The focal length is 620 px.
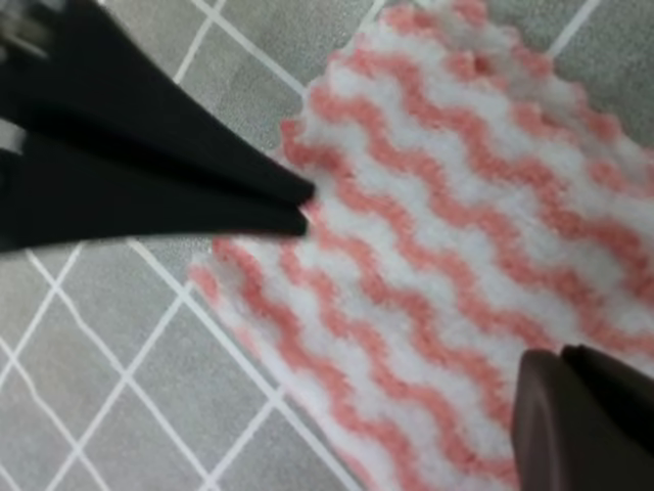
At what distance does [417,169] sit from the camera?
6.59 inches

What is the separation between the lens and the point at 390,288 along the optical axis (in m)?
0.17

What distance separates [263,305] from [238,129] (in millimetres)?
57

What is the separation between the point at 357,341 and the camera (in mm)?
172

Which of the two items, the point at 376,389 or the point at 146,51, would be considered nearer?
the point at 376,389

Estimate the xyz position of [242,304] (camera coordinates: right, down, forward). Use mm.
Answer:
(-22, 12, 185)

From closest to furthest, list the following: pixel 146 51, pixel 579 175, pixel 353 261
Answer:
pixel 579 175 < pixel 353 261 < pixel 146 51

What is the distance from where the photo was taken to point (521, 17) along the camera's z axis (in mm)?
160

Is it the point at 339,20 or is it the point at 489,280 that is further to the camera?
the point at 339,20

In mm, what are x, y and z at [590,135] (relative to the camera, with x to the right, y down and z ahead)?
(66, -31, 151)

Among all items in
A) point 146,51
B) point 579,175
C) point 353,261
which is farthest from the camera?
point 146,51

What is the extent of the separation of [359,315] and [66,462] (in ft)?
0.44

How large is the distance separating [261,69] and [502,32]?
0.07 metres

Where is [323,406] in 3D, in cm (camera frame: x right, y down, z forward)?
(0.2, 4.0, 17.4)

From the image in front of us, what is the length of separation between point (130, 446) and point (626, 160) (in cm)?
17.7

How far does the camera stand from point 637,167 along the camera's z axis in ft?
0.48

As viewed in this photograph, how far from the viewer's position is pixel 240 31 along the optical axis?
0.20m

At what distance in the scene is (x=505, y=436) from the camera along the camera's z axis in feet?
0.50

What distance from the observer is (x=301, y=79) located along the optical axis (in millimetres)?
188

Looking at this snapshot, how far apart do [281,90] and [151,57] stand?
0.05m

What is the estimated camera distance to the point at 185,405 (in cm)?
20.7

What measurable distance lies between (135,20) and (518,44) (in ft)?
0.43

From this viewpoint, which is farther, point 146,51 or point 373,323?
point 146,51
